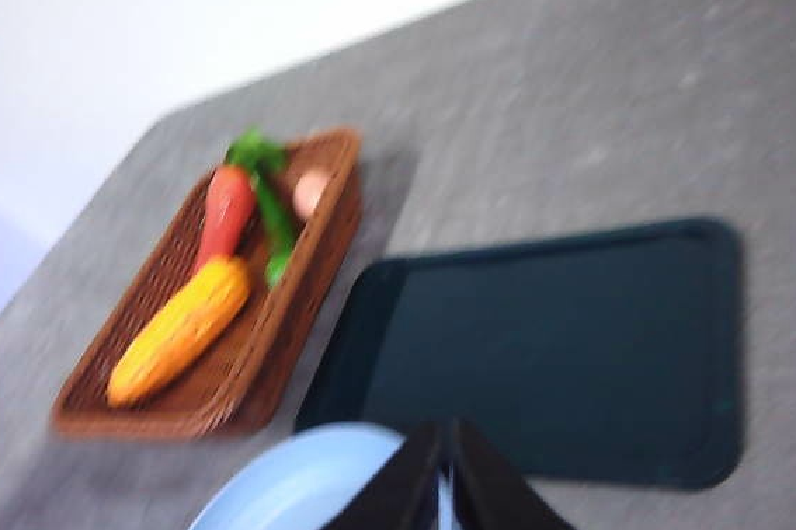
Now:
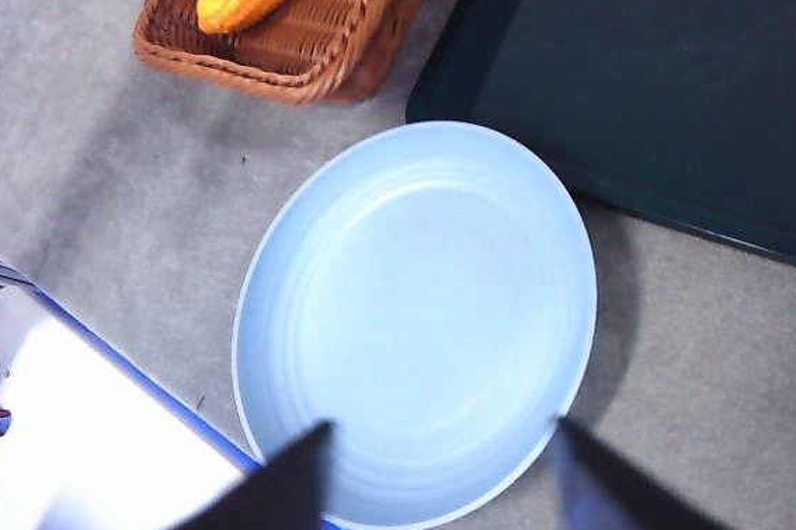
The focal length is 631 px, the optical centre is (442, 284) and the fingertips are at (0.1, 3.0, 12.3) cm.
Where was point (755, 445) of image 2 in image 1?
out of view
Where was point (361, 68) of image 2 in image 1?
[249, 404]
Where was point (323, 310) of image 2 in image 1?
out of view
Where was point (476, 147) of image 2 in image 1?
[355, 447]
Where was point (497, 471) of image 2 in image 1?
out of view
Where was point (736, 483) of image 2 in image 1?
out of view
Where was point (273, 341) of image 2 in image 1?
out of view
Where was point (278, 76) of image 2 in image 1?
[176, 419]
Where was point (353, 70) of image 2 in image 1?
[241, 405]
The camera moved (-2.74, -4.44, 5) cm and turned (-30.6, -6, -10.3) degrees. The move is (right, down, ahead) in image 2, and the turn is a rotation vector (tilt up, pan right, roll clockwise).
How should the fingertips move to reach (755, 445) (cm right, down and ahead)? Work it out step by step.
Match in image 1: out of view, so can't triangulate
Depth ≈ 23.6 cm
Right of the camera = (x − centre x) × depth / focal length = (755 − 442) × 23.6 / 631 = 11.7 cm
Down from the camera = (y − centre y) × depth / focal length = (445 − 284) × 23.6 / 631 = 6.0 cm
Offset = (right, down, depth) − fingertips = (11.7, 6.0, 23.6) − (0.1, 3.0, 12.3) = (11.6, 3.0, 11.3) cm
If I closed now, would that point be between the fingertips? no
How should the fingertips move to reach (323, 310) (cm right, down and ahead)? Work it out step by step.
Match in image 1: out of view, so can't triangulate
Depth ≈ 35.2 cm
Right of the camera = (x − centre x) × depth / focal length = (323 − 442) × 35.2 / 631 = -6.6 cm
Down from the camera = (y − centre y) × depth / focal length = (310 − 284) × 35.2 / 631 = 1.5 cm
Offset = (right, down, depth) − fingertips = (-6.6, 1.5, 35.2) − (0.1, 3.0, 12.3) = (-6.7, -1.5, 22.9) cm
If I closed now, would that point be between the fingertips? no
